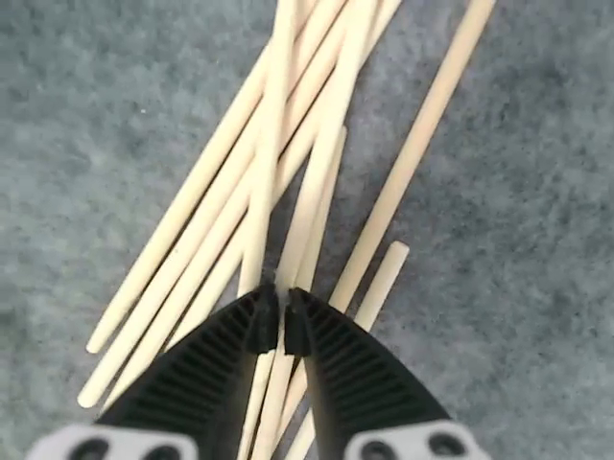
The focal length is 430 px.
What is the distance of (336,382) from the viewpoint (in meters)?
0.091

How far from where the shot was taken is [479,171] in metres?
0.132

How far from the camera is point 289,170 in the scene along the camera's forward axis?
0.126m

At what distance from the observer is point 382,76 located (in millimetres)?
123

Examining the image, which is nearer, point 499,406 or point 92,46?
point 92,46

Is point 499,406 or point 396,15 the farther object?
point 499,406

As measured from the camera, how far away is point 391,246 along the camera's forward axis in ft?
0.442

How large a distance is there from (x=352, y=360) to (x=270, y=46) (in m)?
0.084

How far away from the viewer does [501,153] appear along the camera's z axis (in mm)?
131

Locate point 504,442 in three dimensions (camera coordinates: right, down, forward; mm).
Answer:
(73, 78, 159)

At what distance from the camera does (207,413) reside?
8.4 centimetres

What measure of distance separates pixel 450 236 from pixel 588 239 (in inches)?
1.80

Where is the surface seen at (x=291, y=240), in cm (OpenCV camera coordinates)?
(-0.3, 0.4, 12.8)

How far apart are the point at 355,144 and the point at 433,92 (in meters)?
0.026

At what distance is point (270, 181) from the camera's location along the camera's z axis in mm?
124

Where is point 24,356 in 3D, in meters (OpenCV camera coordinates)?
(-0.087, 0.040, 0.136)

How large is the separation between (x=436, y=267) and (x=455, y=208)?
2.0 centimetres

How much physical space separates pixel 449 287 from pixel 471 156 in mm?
42

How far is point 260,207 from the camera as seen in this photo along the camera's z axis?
0.125 m

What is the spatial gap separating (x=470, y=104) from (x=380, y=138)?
28 mm
